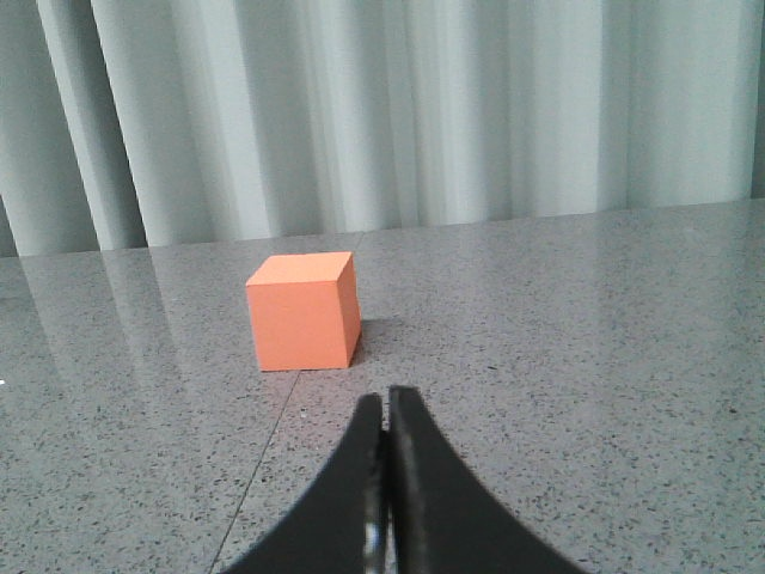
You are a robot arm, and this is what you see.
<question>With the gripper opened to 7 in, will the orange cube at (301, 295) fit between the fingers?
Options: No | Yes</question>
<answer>Yes</answer>
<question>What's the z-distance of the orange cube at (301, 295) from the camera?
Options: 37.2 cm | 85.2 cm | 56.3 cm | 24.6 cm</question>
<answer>37.2 cm</answer>
